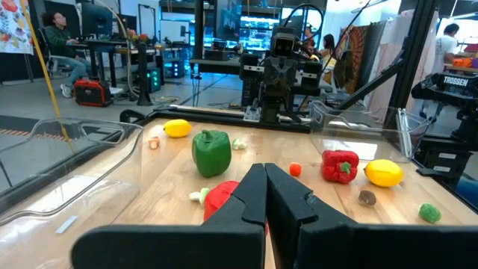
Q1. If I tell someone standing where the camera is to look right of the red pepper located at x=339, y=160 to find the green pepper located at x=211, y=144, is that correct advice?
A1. no

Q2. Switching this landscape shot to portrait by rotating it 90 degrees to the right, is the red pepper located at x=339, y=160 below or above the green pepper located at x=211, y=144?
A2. below

